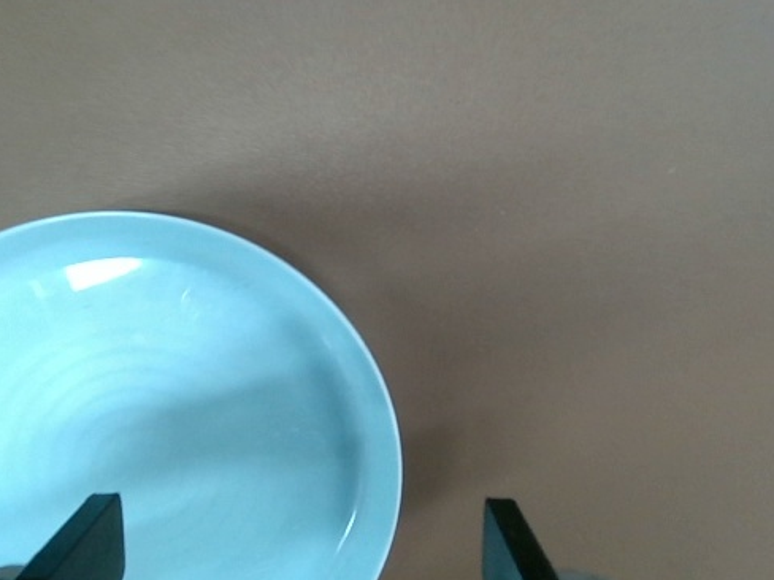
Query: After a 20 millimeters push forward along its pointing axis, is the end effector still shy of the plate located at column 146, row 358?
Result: Yes
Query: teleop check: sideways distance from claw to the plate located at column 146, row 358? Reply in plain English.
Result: Lining my fingers up with the plate located at column 146, row 358 takes a sideways move of 2.4 inches left.
